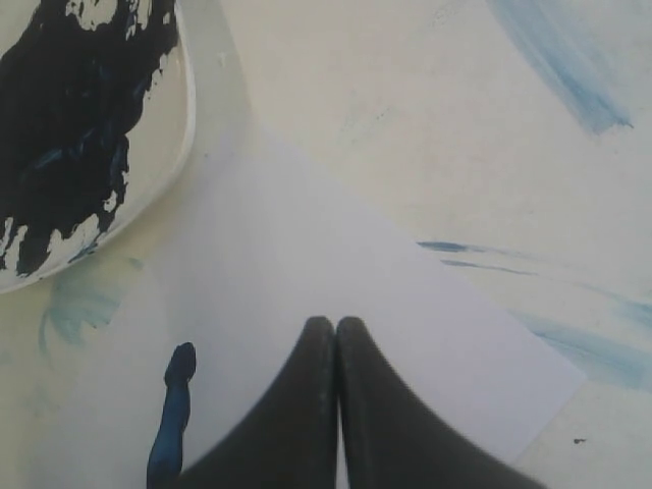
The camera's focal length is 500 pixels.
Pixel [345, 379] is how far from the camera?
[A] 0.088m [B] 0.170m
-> [A]
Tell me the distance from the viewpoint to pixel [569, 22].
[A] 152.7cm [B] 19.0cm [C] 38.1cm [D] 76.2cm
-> [B]
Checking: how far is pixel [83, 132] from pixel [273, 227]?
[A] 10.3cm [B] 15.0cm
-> [B]
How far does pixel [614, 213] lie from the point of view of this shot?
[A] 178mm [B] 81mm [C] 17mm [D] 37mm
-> [A]
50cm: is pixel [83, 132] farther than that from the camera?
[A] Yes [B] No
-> [B]
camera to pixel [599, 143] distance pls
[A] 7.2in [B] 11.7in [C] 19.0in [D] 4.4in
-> [A]
